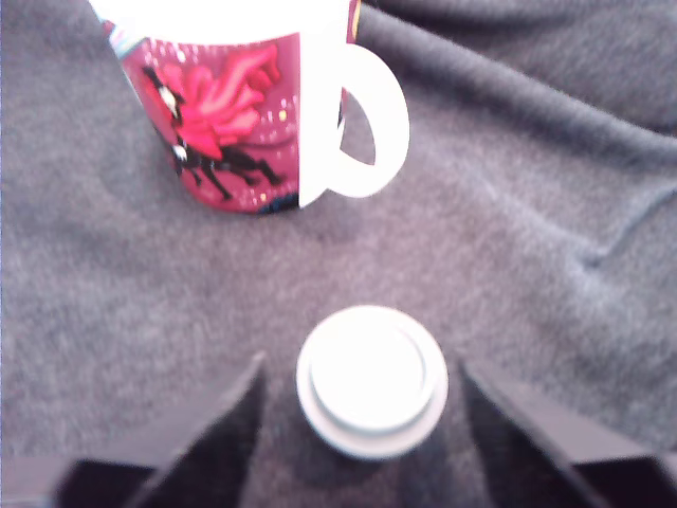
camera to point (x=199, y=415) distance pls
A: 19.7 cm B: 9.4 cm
B
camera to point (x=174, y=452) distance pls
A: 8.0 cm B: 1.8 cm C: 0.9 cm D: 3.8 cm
A
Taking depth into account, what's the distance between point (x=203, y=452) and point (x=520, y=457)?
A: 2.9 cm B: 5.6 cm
B
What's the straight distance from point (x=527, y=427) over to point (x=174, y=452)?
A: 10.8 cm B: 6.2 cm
B
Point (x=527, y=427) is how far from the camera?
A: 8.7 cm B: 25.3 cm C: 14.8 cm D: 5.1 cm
A
